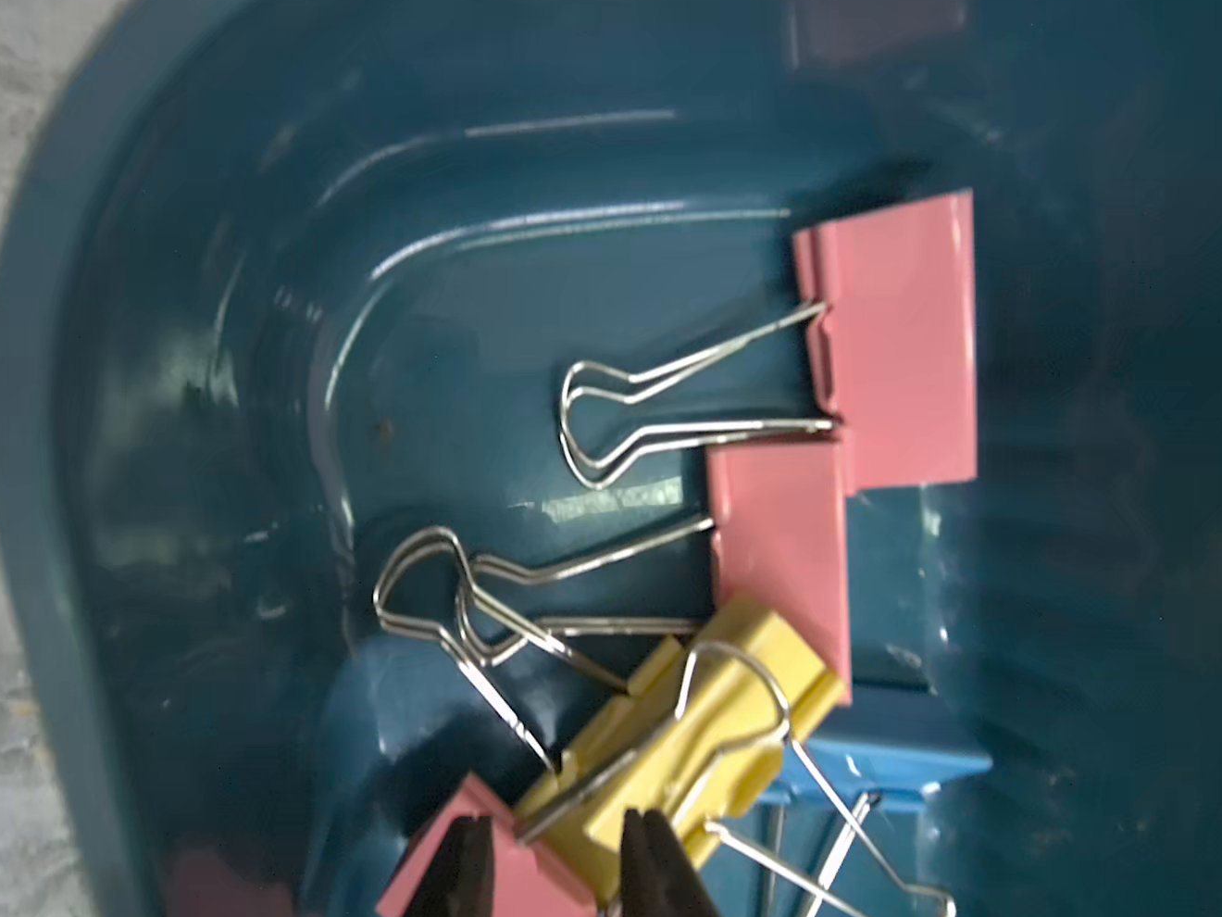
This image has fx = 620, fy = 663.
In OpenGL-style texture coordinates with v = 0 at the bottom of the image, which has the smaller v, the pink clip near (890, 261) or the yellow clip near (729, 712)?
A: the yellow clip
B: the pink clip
A
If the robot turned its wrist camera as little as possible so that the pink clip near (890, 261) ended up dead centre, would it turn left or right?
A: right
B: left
A
